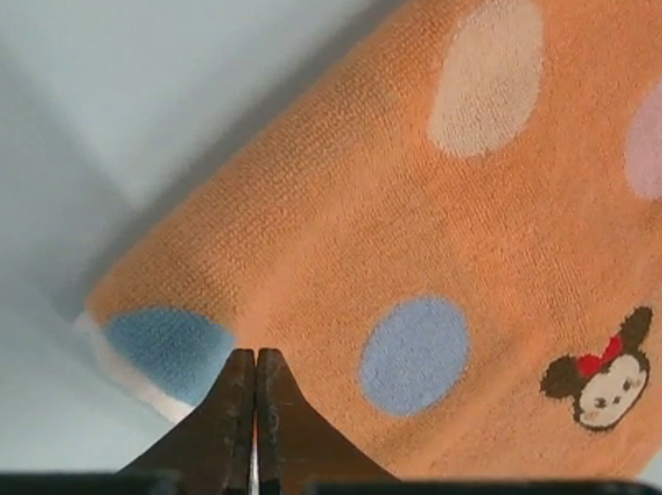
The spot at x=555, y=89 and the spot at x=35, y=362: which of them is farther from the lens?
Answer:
the spot at x=555, y=89
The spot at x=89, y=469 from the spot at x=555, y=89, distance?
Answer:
17.4 cm
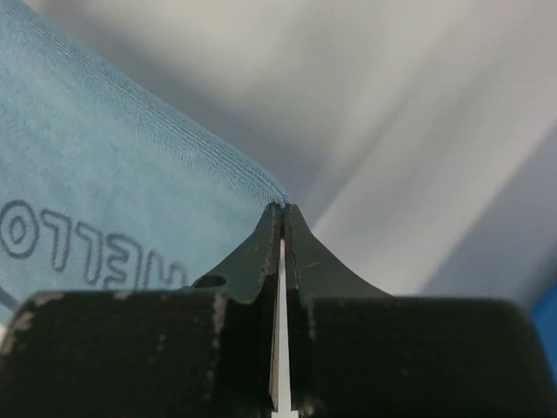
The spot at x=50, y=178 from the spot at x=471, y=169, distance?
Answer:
28.4 cm
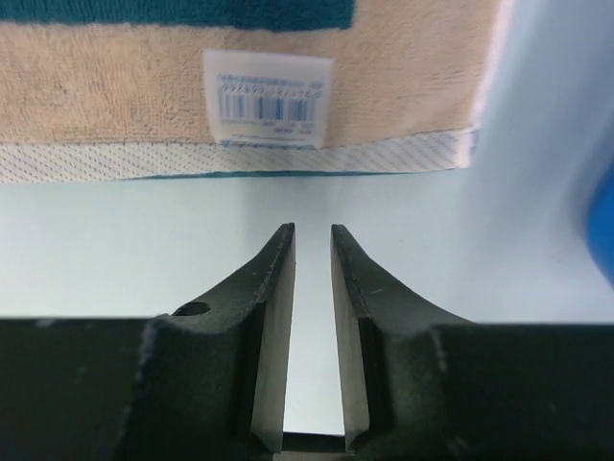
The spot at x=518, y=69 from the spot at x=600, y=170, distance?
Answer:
6.9 cm
